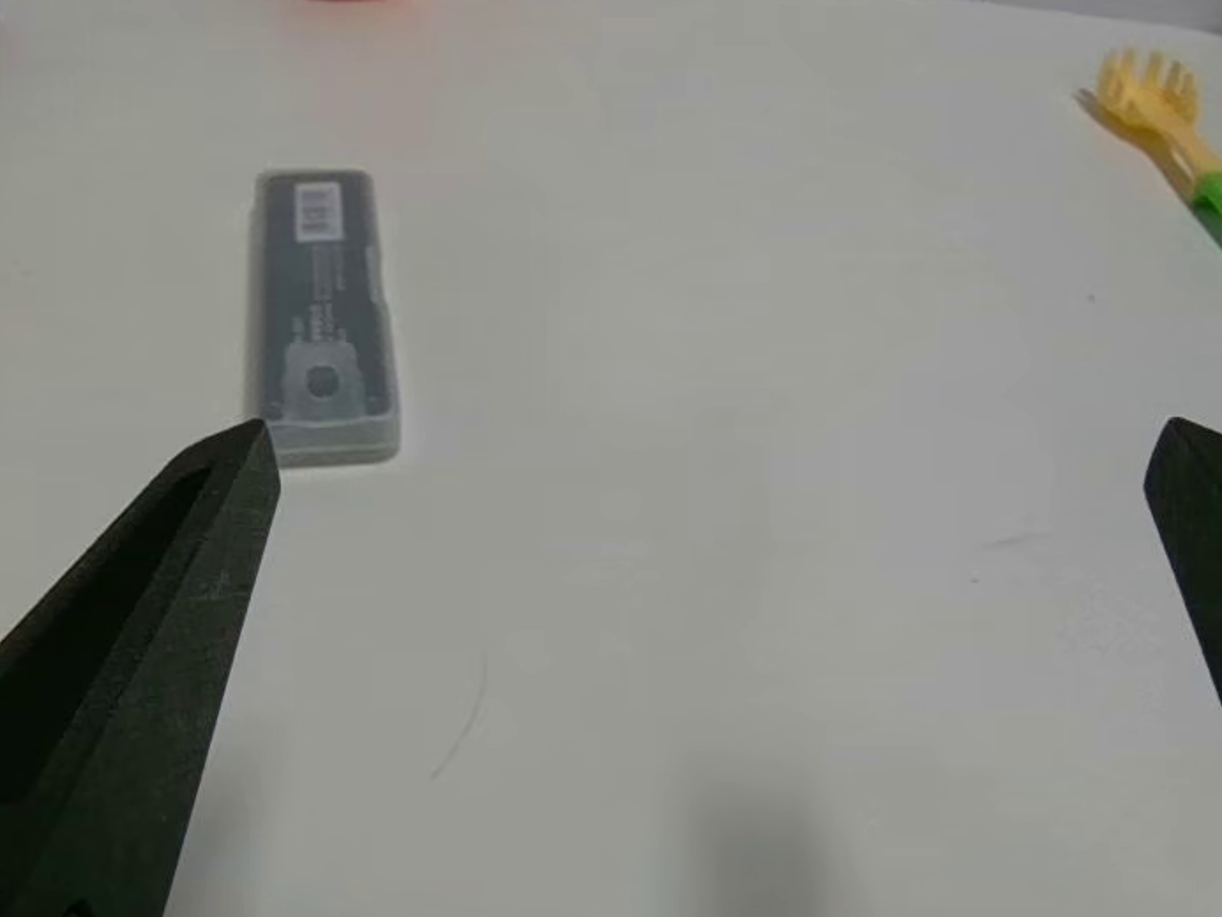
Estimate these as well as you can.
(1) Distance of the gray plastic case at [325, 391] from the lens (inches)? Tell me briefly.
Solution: The camera is 10.9 in from the gray plastic case at [325, 391].
